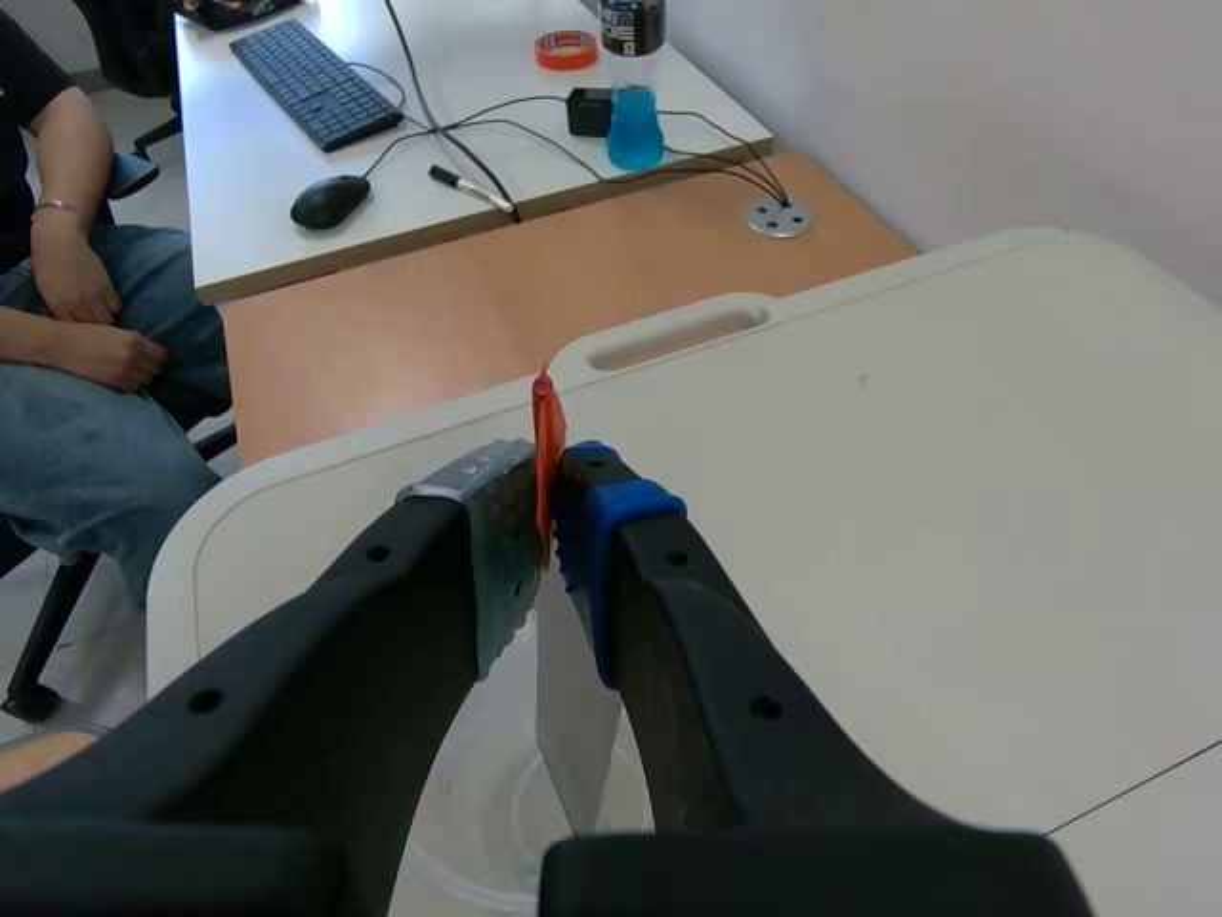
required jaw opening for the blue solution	56 millimetres.
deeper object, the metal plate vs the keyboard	The keyboard.
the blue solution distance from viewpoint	880 millimetres.
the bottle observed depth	812 millimetres.
